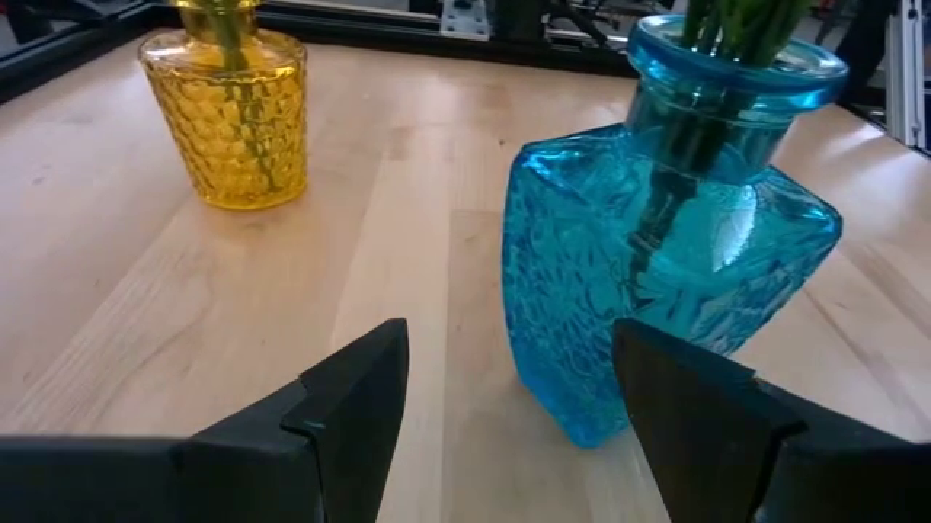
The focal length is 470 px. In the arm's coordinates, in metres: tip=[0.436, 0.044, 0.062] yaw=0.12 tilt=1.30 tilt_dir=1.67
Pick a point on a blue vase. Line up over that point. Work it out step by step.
Blue vase: pixel (669, 249)
Spot straight below the gripper: (481, 497)
Gap right in the image ≈ 0.032 m
Gap up in the image ≈ 0.010 m
Image right, in the arm's axes = (cos(yaw), sin(yaw)) = (cos(0.12), sin(0.12)) = (0.993, 0.120)
Image up, in the arm's axes = (-sin(yaw), cos(yaw)) = (-0.120, 0.993)
Move = gap right × image right + gap up × image up = 0.032 × (0.993, 0.120) + 0.010 × (-0.120, 0.993) = (0.031, 0.014) m
Target = tip + move = (0.436, 0.044) + (0.031, 0.014) = (0.467, 0.058) m
Distance to move = √(0.031² + 0.014²) = 0.034 m
Lined up to begin with (within 0.02 m)? 0.034 ≥ 0.02, so no
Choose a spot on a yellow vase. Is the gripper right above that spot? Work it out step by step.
Yellow vase: pixel (226, 118)
Spot straight below the gripper: (481, 497)
Gap right in the image ≈ -0.127 m
Gap up in the image ≈ 0.142 m
Image right, in the arm's axes = (cos(yaw), sin(yaw)) = (cos(0.12), sin(0.12)) = (0.993, 0.120)
Image up, in the arm's axes = (-sin(yaw), cos(yaw)) = (-0.120, 0.993)
Move = gap right × image right + gap up × image up = -0.127 × (0.993, 0.120) + 0.142 × (-0.120, 0.993) = (-0.143, 0.126) m
Target = tip + move = (0.436, 0.044) + (-0.143, 0.126) = (0.293, 0.170) m
Distance to move = √((-0.143)² + 0.126²) = 0.191 m
Lined up (within 0.02 m)? 0.191 ≥ 0.02, so no
